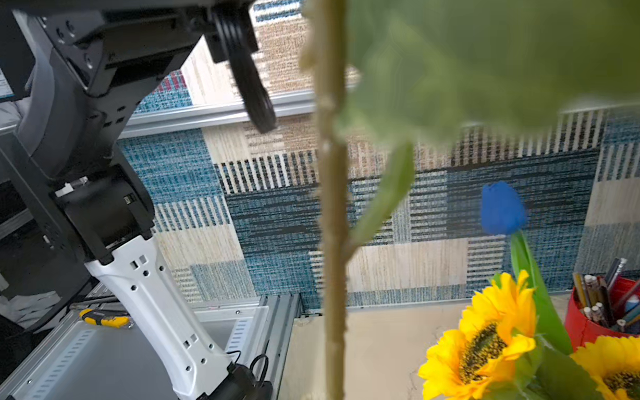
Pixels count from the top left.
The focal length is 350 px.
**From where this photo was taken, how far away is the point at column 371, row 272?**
74.1 centimeters

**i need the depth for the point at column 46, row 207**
34.0 centimeters

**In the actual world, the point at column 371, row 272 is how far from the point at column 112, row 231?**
50.5 centimeters

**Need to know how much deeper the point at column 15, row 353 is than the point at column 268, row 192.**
52.1 centimeters

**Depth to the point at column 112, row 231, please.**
37.4 centimeters

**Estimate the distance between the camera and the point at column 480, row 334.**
22.3 centimeters

